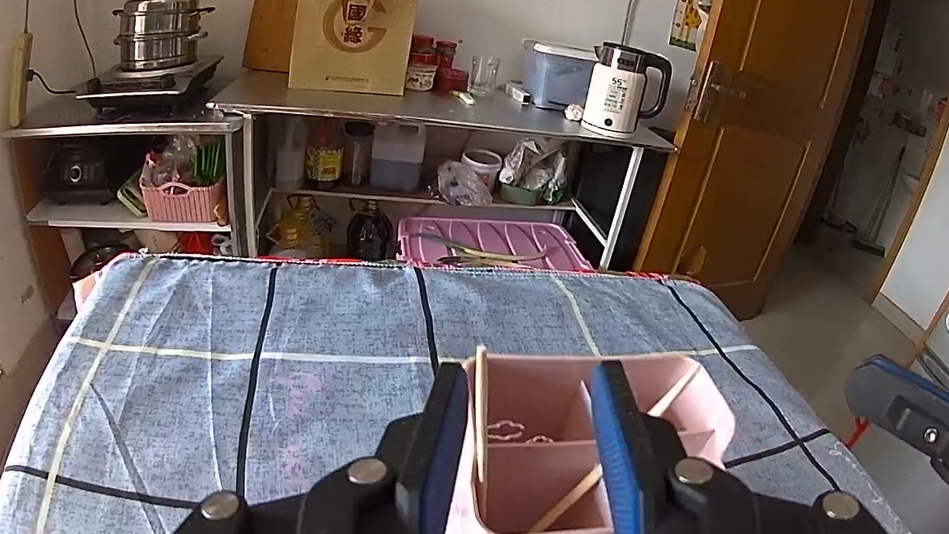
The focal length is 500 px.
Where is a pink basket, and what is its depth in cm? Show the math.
Pixel: (423, 237)
Edge pixels: (399, 238), (577, 247)
Size in the image = √((577 - 399)² + (247 - 238)²) = 178 px
True size ≈ 53.1 cm
Distance from the camera = focal length · true size / size in the image = 500 · 53.1 / 178 = 149.2 cm
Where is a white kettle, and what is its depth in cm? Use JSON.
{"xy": [612, 109], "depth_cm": 122.7}
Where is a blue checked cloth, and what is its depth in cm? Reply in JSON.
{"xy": [145, 417], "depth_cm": 28.9}
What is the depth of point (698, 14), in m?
1.625
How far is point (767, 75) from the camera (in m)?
1.338
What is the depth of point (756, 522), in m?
0.061
